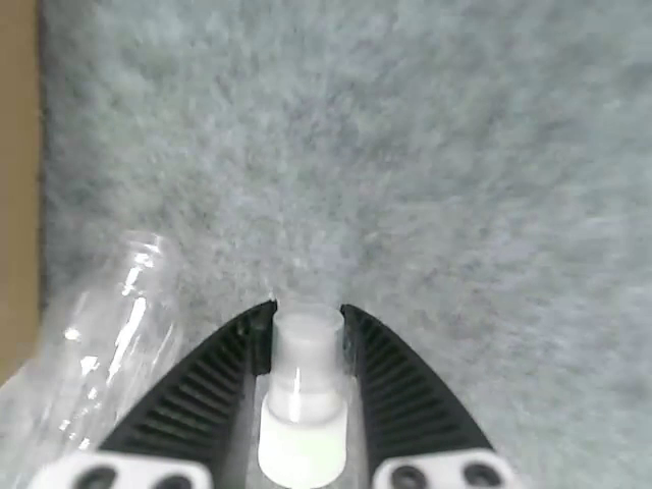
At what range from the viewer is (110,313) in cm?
17.4

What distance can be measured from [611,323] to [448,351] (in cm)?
6.3

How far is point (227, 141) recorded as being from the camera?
0.153 metres

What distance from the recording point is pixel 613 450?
0.200 meters

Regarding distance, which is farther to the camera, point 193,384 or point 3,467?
point 3,467

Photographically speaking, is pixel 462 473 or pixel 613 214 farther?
pixel 613 214

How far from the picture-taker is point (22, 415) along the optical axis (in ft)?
0.627

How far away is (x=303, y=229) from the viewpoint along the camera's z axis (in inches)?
6.42

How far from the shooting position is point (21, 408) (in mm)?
190

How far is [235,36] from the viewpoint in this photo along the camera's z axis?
0.467 ft

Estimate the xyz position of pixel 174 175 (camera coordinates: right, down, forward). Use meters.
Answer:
(-0.054, -0.024, 0.157)

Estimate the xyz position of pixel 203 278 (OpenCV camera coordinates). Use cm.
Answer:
(-4.9, 1.2, 16.9)

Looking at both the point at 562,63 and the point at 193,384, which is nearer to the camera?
the point at 193,384

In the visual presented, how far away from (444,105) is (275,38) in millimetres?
57

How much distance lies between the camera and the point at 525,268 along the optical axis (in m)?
0.168

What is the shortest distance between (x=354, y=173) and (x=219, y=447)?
0.323 feet

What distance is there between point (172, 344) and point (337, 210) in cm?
8.4

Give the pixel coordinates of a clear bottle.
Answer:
(97, 336)
